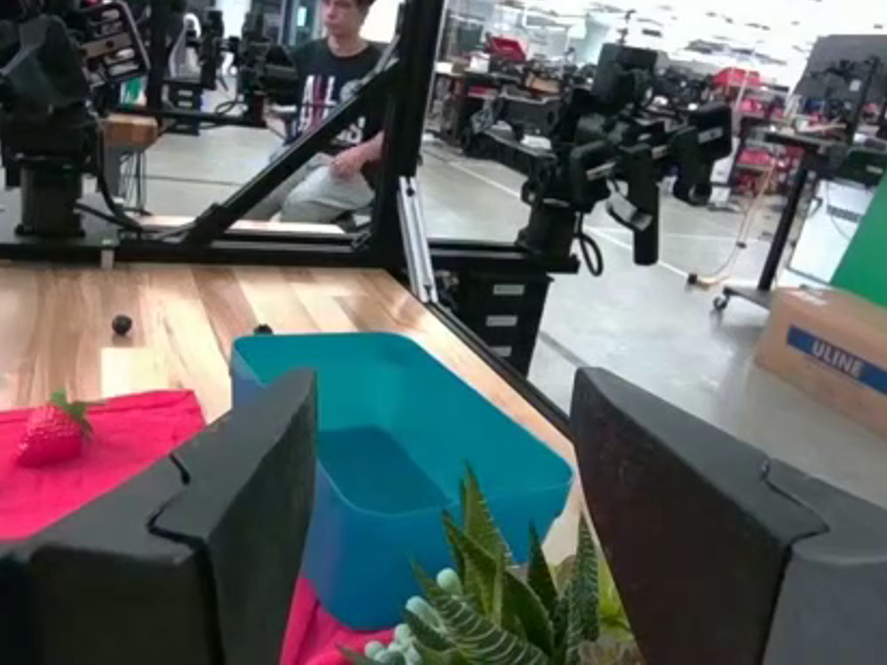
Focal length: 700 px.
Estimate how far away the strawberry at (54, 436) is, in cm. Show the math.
Real span ≈ 3.8 cm
Edges: (47, 463), (66, 397)
Span in pixels = sqrt((66 - 47)^2 + (463 - 397)^2) = 69 px
Depth = focal length * real span / span in pixels = 700 * 3.8 / 69 = 38.6 cm
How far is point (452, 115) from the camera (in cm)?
433.3
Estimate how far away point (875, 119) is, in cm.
338.9
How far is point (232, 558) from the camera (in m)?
0.065
